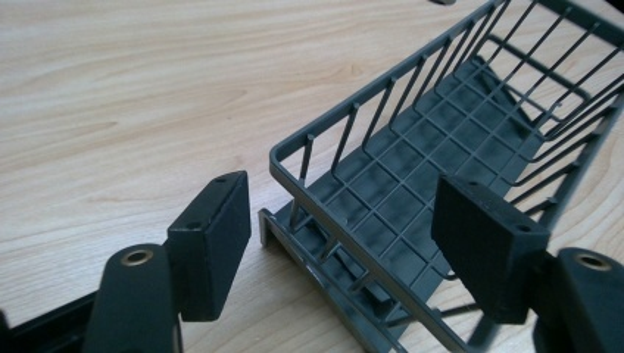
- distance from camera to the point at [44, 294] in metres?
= 0.172
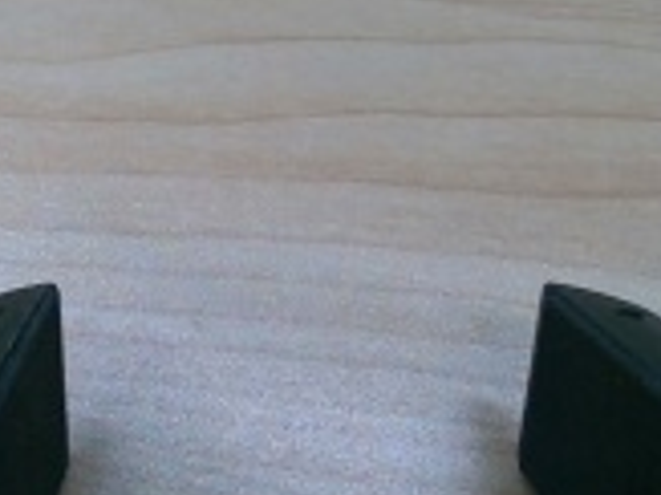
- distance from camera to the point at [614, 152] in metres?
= 0.141
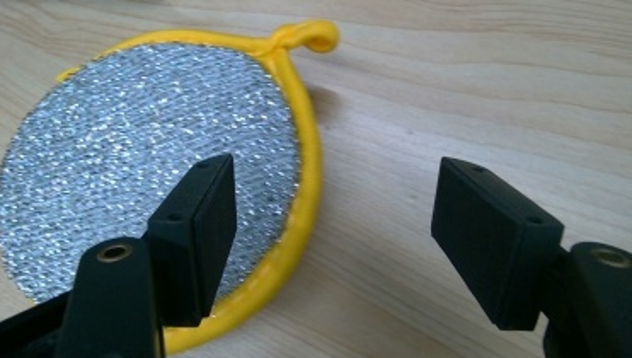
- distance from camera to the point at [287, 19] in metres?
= 0.170
